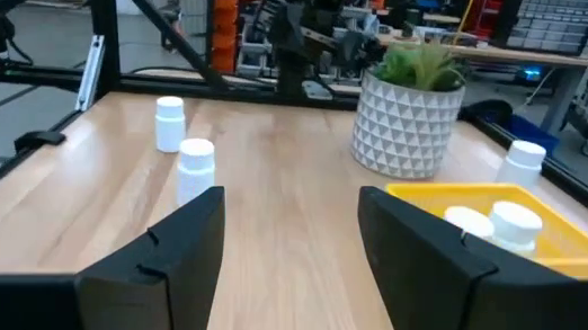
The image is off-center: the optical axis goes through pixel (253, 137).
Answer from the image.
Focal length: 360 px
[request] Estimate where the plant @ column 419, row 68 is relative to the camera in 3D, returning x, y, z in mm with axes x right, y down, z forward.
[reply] 205, -88, 457
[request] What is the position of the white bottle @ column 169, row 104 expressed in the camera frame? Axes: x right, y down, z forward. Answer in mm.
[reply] -118, -45, 489
